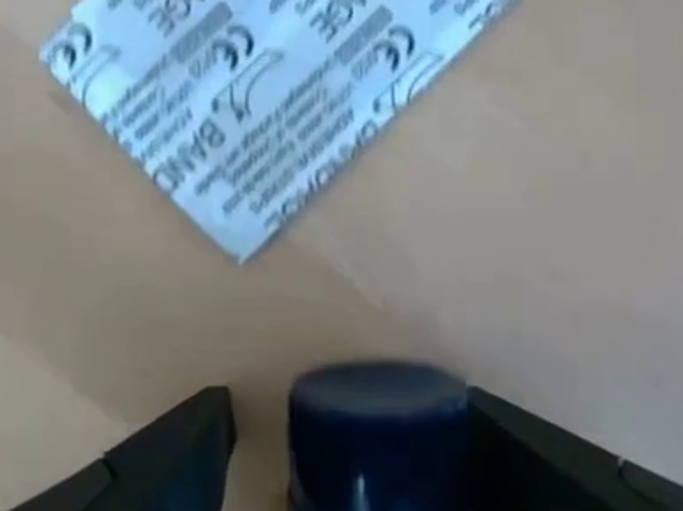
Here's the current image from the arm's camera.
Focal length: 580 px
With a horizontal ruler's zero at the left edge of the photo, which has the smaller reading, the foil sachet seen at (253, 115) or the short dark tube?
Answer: the foil sachet
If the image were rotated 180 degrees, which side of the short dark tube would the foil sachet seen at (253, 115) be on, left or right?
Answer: right
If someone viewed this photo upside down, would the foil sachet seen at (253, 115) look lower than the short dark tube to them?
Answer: yes
